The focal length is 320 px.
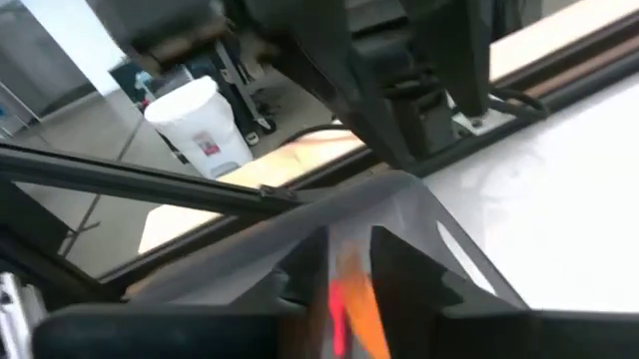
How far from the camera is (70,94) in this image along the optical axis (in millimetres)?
4150

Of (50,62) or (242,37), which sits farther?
(50,62)

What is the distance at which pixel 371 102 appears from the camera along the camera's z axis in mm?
120

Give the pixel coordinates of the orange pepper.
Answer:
[351, 290]

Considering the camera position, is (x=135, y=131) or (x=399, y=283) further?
(x=135, y=131)

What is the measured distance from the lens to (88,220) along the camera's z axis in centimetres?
233.7

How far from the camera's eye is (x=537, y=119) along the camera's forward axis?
298 mm

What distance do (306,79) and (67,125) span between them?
5.231m

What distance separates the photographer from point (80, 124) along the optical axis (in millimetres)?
3948

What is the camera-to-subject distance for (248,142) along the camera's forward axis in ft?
7.351

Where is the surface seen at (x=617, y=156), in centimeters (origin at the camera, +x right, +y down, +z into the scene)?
(22.6, -1.9, 24.5)

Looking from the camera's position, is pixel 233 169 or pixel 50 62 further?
pixel 50 62

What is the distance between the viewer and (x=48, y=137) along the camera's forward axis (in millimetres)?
3985

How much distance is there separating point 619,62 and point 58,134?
5.107 meters

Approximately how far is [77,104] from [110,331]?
596.7cm

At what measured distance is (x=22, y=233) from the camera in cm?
24.7

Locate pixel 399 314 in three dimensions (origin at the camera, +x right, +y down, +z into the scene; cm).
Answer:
(1.9, 3.2, 7.6)

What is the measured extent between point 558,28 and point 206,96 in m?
1.657
